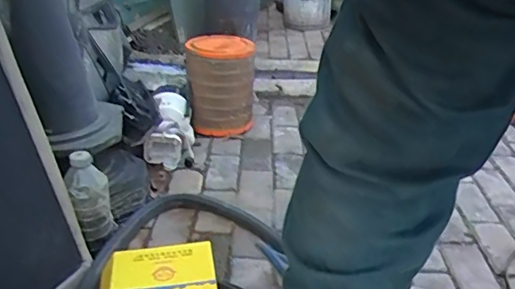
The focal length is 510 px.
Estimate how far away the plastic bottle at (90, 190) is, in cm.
107.2
